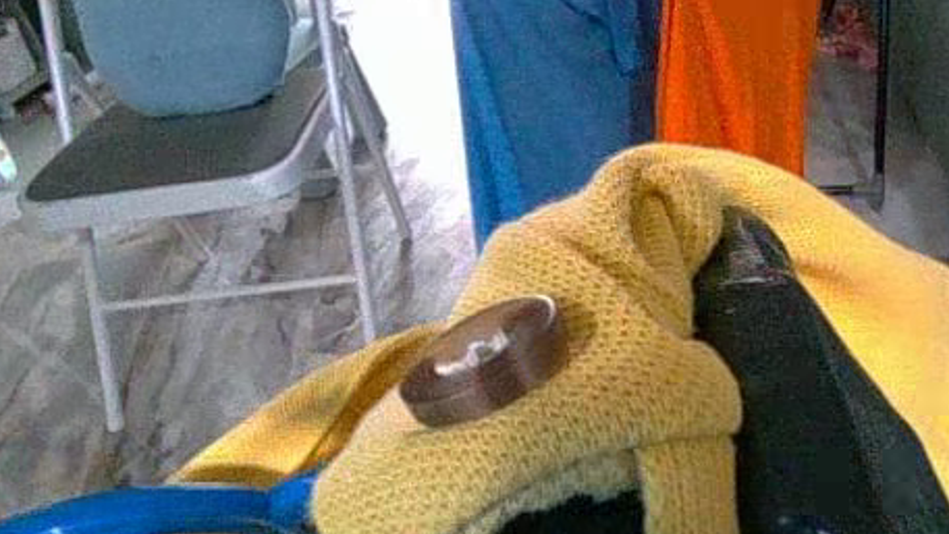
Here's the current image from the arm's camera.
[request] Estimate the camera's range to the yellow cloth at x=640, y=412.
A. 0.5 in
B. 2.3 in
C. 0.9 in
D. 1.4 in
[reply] B. 2.3 in
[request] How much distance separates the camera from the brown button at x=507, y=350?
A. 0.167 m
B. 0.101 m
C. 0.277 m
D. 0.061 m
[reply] D. 0.061 m
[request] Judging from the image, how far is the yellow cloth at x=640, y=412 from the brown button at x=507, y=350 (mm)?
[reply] 10 mm.
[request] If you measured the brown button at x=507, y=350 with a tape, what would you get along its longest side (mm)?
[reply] 13 mm.
